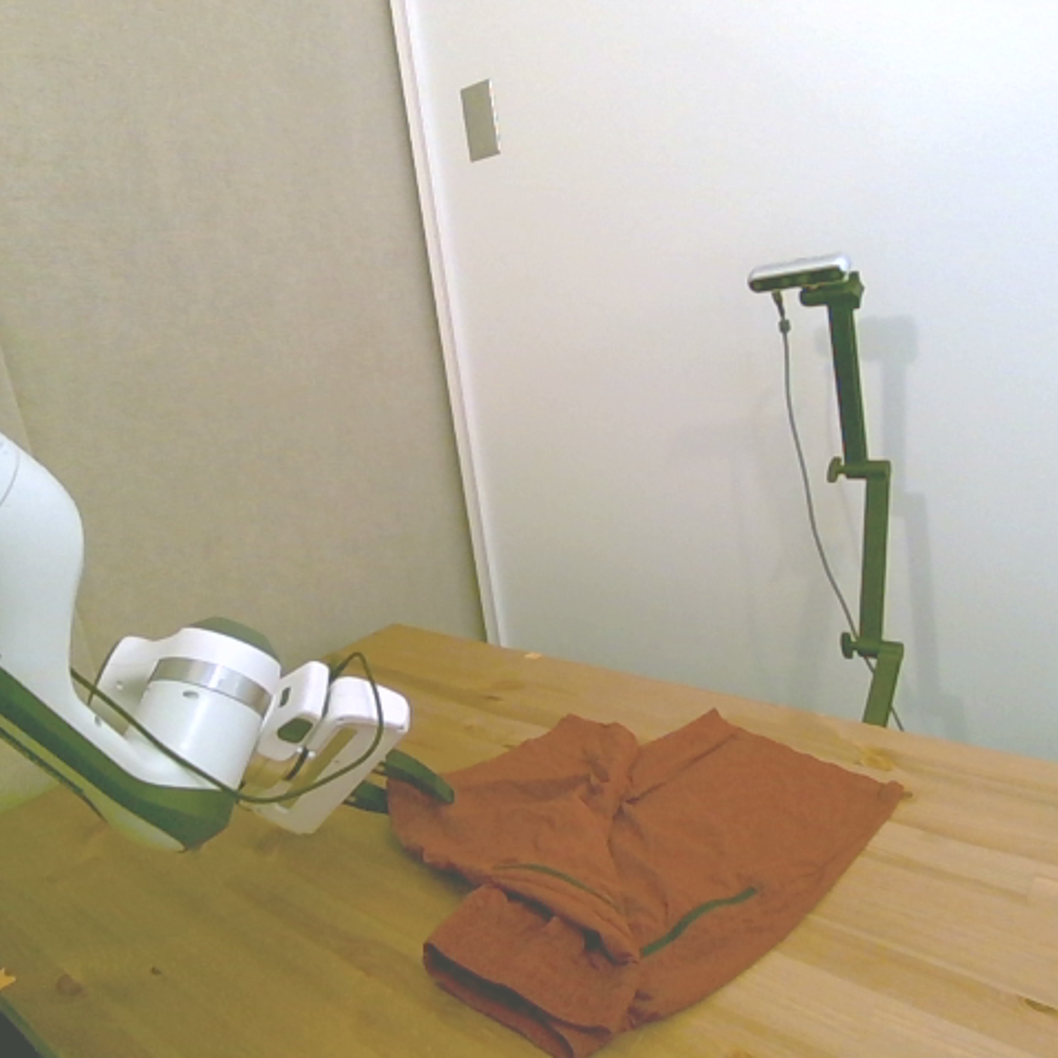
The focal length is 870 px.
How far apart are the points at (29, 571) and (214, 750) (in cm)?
20.5
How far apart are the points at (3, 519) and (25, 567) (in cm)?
3.3
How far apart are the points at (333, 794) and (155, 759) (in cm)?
24.4
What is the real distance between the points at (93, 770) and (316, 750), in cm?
24.5
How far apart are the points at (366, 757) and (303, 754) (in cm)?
5.8
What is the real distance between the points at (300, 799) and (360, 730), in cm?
11.7
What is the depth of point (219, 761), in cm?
65.7
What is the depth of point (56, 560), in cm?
53.8
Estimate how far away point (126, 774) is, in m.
0.60
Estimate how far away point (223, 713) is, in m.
0.67
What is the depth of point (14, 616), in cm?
52.2
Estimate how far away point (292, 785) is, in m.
0.84
